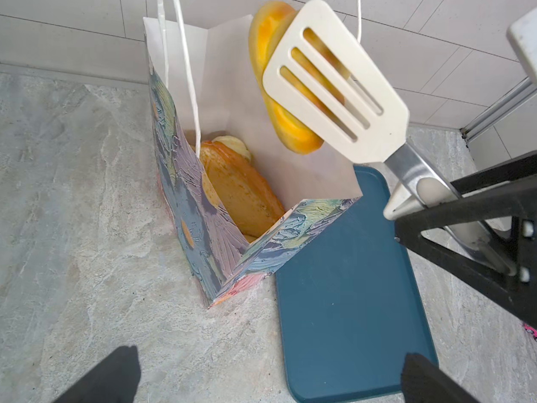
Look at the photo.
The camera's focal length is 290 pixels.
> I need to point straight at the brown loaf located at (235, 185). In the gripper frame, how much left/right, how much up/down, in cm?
Go 3.9 cm to the left and 5.4 cm down.
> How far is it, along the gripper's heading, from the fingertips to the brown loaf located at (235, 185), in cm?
It's 24.6 cm.
